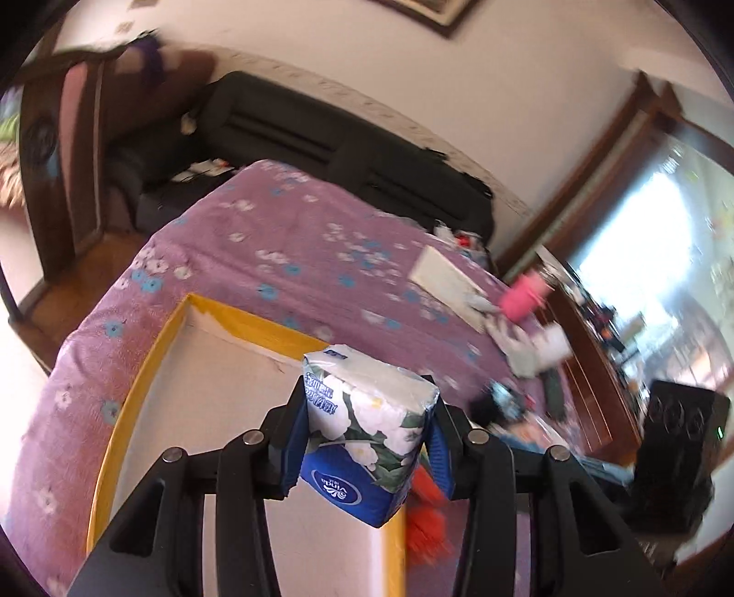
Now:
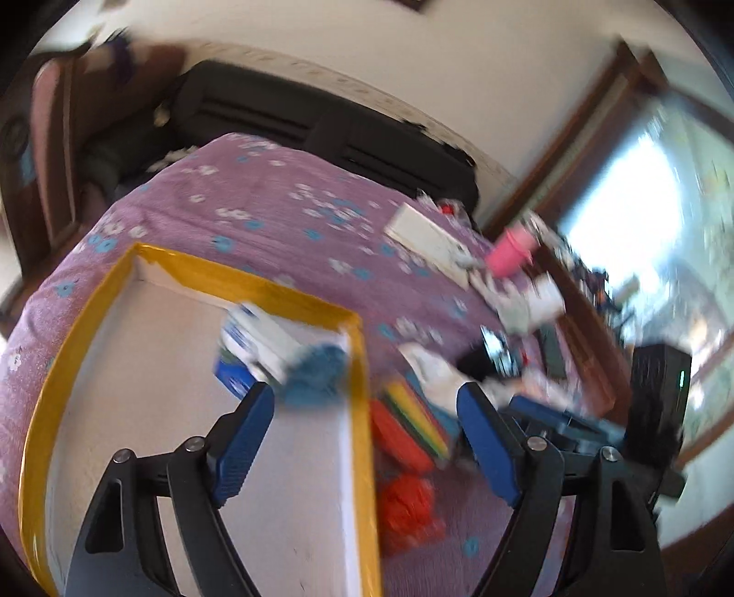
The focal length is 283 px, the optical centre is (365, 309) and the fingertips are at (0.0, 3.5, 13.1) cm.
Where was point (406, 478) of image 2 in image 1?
[422, 507]
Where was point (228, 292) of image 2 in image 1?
[274, 343]
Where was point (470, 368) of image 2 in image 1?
[480, 412]
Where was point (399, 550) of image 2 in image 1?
[415, 565]
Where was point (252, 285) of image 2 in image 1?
[295, 338]
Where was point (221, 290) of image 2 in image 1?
[267, 341]
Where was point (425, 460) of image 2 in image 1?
[439, 494]
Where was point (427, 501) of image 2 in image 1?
[438, 526]
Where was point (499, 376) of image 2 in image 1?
[505, 421]
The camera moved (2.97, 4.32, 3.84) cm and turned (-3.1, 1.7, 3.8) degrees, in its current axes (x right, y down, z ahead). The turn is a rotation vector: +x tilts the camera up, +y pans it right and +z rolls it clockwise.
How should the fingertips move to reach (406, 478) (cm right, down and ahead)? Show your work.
Same point in image 1: (422, 507)
Lens distortion: too large to triangulate
Depth by eye ≈ 19.3 cm
Right of the camera ≈ 3.2 cm
Down from the camera ≈ 13.4 cm
Offset = (right, down, depth) - fingertips = (3.2, 13.4, 19.3) - (0.0, 3.5, 13.1) = (3.2, 9.9, 6.2) cm
Between the fingers? no
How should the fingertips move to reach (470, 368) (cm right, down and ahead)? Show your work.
Same point in image 1: (480, 412)
Lens distortion: too large to triangulate
Depth by eye ≈ 33.9 cm
Right of the camera ≈ 13.5 cm
Down from the camera ≈ 7.6 cm
Offset = (right, down, depth) - fingertips = (13.5, 7.6, 33.9) - (0.0, 3.5, 13.1) = (13.5, 4.1, 20.8) cm
Between the fingers? no
